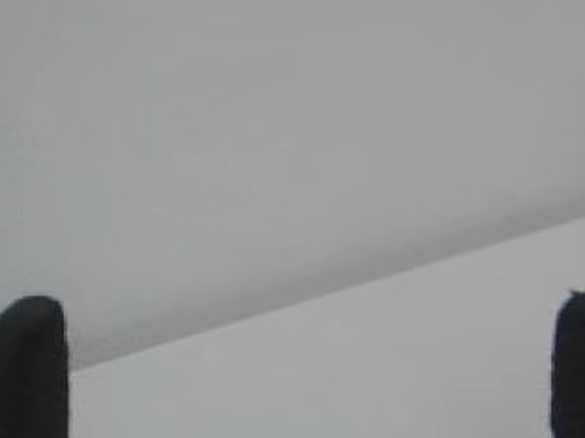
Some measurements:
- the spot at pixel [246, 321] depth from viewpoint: 46 cm
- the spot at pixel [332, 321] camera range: 46 cm
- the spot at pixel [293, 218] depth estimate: 47 cm
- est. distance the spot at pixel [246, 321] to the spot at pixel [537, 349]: 14 cm
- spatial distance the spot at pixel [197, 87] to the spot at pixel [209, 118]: 2 cm
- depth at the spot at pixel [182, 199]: 44 cm
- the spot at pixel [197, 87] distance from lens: 42 cm
